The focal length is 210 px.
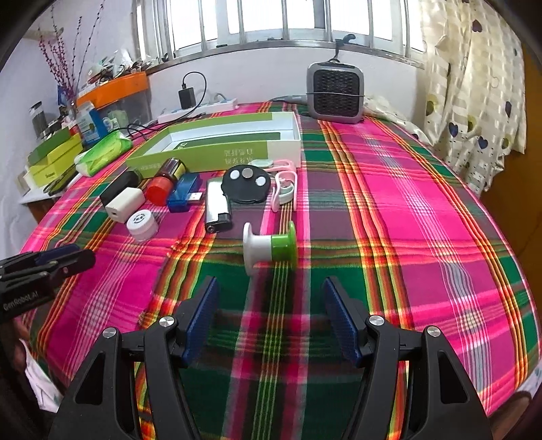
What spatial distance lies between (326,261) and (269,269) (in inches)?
1.57

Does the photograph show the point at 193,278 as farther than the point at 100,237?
No

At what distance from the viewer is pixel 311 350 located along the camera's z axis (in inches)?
3.77

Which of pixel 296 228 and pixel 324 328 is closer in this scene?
pixel 324 328

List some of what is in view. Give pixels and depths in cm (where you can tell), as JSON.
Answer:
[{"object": "plaid pink-and-green tablecloth", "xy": [390, 203], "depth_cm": 18.0}, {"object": "silver-and-black lighter", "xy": [216, 209], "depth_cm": 17.3}, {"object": "white-and-green spool", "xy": [269, 246], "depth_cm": 12.1}, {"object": "shallow green-and-white cardboard box", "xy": [216, 142]}, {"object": "small white round jar", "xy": [142, 223], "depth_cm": 15.5}, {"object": "blue USB stick", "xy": [184, 191], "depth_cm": 19.1}]

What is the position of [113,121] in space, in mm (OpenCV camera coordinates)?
(-538, -367, 498)

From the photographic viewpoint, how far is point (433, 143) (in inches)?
16.56

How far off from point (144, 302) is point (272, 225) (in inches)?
4.55

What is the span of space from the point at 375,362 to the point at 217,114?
0.589 meters

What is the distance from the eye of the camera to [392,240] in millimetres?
146

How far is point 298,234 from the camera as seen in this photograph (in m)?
0.159

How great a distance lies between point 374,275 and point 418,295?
0.037m

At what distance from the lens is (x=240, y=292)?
12.6cm

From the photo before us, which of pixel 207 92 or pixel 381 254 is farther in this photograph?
pixel 207 92

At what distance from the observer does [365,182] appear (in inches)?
8.15

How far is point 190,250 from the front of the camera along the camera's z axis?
15.4cm

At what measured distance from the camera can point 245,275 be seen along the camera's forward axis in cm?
13.5

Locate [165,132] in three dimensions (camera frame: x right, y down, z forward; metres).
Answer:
(-0.195, -0.178, 0.327)
